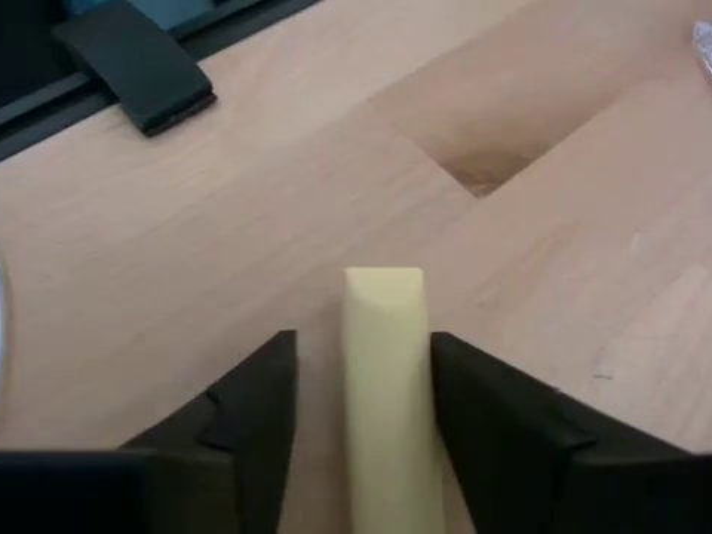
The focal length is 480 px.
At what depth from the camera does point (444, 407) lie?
9.5 centimetres

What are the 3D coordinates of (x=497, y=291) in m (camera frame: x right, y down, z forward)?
(0.032, 0.006, 0.113)

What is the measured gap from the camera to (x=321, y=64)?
13.1cm

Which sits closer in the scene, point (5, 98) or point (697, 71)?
point (5, 98)

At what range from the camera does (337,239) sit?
0.11m

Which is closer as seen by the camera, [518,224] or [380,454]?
[380,454]

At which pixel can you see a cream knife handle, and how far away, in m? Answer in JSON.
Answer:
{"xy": [386, 373], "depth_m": 0.091}

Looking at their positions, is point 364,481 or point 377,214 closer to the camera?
point 364,481

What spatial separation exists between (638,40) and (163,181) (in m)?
0.14

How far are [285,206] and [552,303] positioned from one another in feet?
0.22

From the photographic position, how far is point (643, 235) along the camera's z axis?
12.3 cm

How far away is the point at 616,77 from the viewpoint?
14.1 centimetres

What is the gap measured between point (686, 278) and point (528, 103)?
0.06 metres

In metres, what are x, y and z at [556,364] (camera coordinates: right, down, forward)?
(0.044, 0.021, 0.109)

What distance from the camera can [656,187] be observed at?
12.8cm

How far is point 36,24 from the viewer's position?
12.3 cm

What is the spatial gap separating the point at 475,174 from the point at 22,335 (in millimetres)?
111

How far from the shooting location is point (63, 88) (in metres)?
0.12
